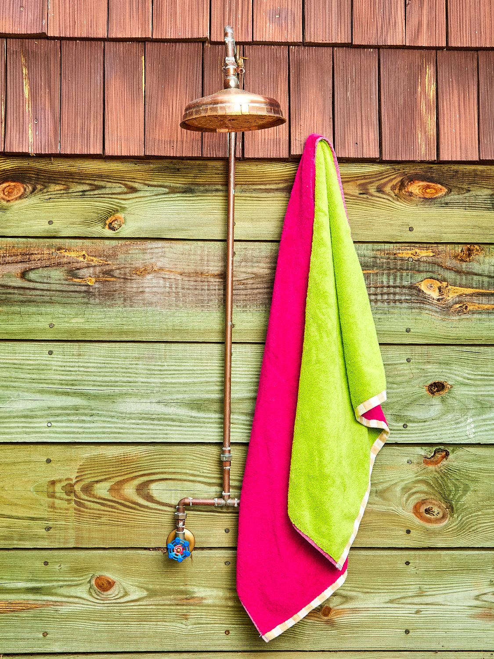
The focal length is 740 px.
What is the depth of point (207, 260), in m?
1.55
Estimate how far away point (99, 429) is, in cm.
153.4
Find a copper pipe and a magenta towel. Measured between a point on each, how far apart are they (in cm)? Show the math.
Copper pipe: pixel (226, 374), depth ≈ 150.7 cm
Magenta towel: pixel (264, 486), depth ≈ 146.5 cm
Difference across the image ≈ 23.2 cm
Depth difference = 150.7 − 146.5 = 4.2 cm
Distance = √(difference across the image² + depth difference²) = √(23.2² + 4.2²) = 23.6 cm
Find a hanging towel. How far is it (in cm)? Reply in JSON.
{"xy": [311, 411], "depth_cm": 142.2}
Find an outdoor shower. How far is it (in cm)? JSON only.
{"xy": [222, 121], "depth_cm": 136.7}
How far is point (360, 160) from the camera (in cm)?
155.0
